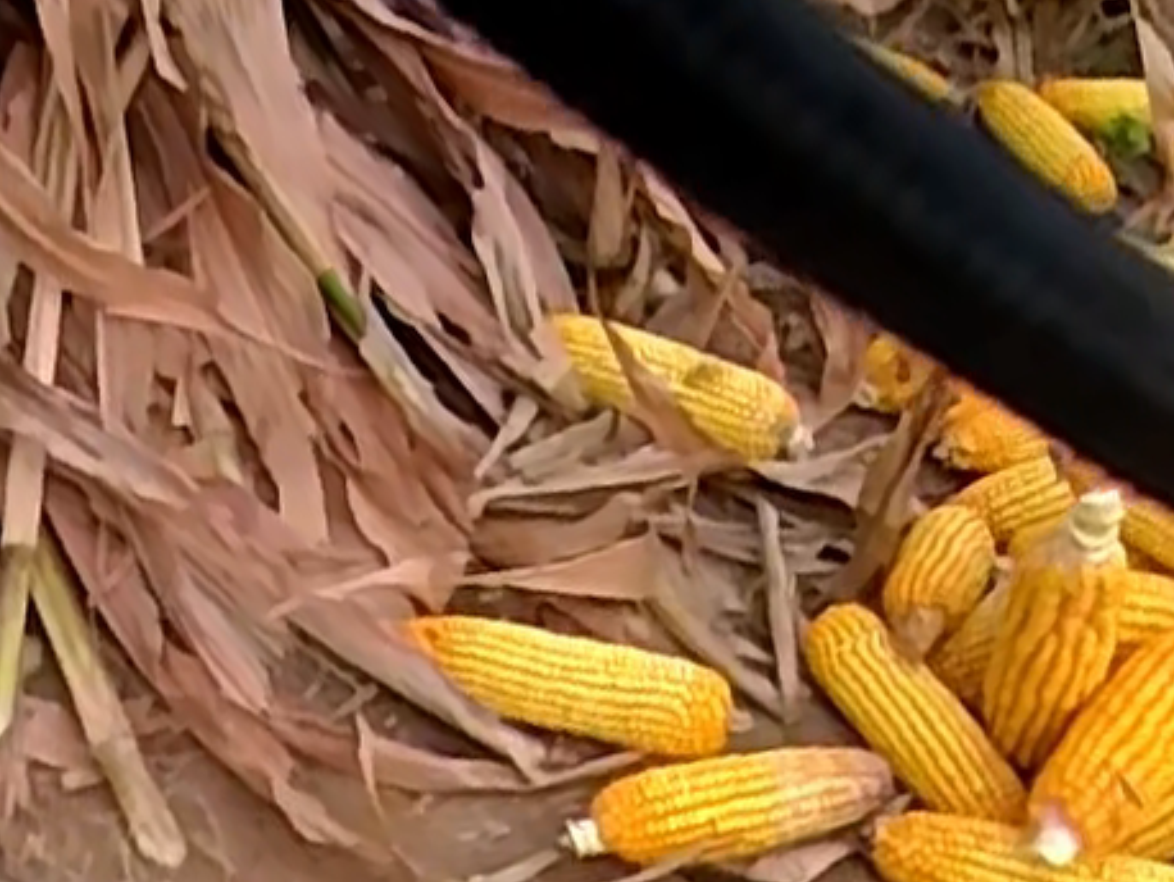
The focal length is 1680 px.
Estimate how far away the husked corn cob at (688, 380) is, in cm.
114.9
